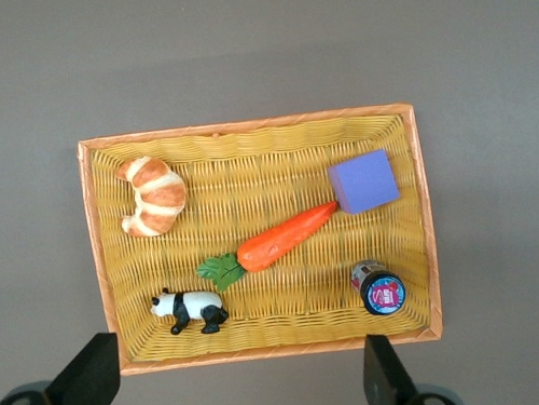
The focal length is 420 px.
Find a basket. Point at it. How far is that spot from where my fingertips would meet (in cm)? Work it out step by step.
Where the fingertips would meet: pixel (241, 359), depth ≈ 16.4 cm
Basket: pixel (250, 174), depth ≈ 54.6 cm
Ahead = object depth − fingertip depth = 54.6 − 16.4 = 38.2 cm
Right of the fingertips ≈ -1.2 cm
Down from the fingertips ≈ -9.7 cm
Distance = √(ahead² + right² + down²) = √(38.2² + (-1.2)² + (-9.7)²) = 39.4 cm
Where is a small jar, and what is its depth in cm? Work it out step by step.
Position in the image: (379, 287)
Edge pixels: (361, 296), (397, 275)
Size in pixels = √((397 − 361)² + (296 − 275)²) = 42 px
Real size ≈ 4.6 cm
Depth = focal length × real size / size in pixels = 420 × 4.6 / 42 = 46.0 cm
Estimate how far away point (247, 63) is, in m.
0.542
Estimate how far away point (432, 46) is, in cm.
54.2
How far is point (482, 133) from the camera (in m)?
0.550
